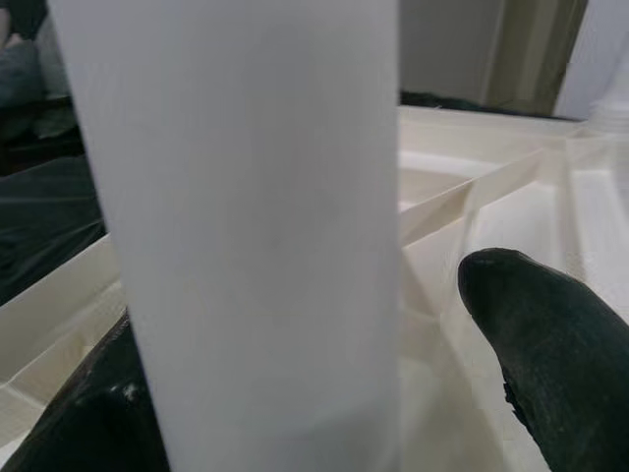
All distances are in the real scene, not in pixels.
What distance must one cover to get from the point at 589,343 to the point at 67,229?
1.124ft

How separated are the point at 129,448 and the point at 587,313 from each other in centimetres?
7.8

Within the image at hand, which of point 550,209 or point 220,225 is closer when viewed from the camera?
point 220,225

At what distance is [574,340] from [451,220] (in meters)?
0.228

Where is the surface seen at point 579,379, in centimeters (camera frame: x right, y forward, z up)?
(4.1, 6.1, -2.3)

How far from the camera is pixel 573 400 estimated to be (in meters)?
0.061

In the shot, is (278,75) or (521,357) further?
(521,357)

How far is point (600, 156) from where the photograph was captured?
0.995ft

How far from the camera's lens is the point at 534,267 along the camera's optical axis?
0.080 metres

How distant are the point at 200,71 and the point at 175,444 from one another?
2.16 inches

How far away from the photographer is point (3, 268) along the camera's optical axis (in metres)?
0.267

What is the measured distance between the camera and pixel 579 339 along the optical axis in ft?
0.210

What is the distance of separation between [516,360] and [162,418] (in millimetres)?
62

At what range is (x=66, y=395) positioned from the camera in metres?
0.063

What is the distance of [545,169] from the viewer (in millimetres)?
318

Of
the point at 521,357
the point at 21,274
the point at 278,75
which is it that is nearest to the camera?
the point at 278,75

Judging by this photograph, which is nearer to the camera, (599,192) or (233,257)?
(233,257)

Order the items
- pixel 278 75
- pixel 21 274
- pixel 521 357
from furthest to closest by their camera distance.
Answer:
pixel 21 274 → pixel 521 357 → pixel 278 75

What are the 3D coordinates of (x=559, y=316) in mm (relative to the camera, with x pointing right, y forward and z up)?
(43, 69, -15)

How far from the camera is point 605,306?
6.9 cm

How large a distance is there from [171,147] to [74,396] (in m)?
0.042

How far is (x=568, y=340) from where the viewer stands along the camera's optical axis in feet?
0.214

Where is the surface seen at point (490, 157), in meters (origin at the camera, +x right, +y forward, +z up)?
(0.151, 0.338, 0.063)
